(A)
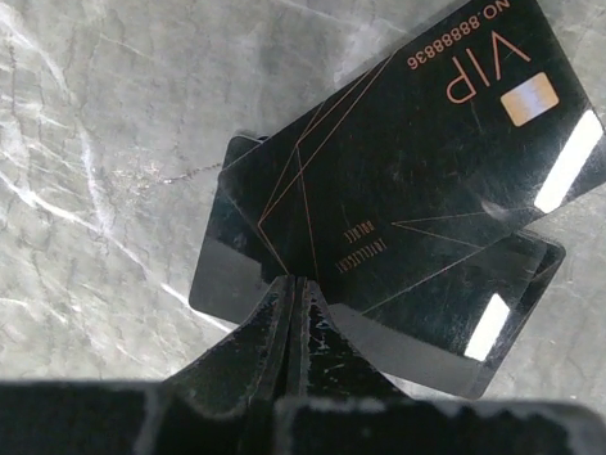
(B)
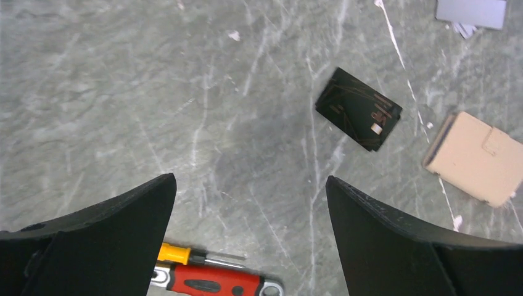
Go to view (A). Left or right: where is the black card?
Right.

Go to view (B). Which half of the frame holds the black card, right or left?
Right.

